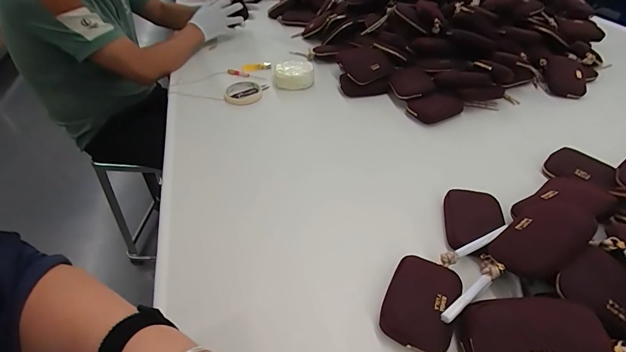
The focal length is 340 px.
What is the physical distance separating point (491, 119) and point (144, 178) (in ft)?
4.539

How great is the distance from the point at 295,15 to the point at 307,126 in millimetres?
570

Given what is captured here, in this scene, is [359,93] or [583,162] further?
[359,93]

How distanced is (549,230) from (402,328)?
0.219 metres

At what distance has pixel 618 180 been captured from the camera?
54.5cm

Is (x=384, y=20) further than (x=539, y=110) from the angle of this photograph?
Yes

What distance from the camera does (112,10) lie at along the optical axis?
0.928 m

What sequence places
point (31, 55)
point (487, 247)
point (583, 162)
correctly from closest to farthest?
1. point (487, 247)
2. point (583, 162)
3. point (31, 55)

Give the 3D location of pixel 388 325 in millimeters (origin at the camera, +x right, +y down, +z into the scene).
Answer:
(89, 177, 399)

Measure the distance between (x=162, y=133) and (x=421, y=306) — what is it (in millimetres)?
889

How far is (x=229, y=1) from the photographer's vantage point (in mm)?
1064

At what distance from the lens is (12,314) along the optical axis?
0.250 m

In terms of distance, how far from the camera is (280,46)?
1.092 meters

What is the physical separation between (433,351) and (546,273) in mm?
163

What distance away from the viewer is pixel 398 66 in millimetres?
837

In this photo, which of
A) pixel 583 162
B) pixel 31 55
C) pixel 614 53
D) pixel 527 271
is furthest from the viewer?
pixel 614 53

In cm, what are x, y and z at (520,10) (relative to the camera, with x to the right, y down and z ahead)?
(57.9, -46.4, 94.1)

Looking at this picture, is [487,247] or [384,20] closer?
[487,247]

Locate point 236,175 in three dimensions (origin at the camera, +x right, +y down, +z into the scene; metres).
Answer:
(-0.225, -0.002, 0.997)

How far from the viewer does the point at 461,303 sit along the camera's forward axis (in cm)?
40.1

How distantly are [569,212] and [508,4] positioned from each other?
0.745m

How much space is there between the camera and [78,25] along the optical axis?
0.761 m

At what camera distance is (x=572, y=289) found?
38.1cm
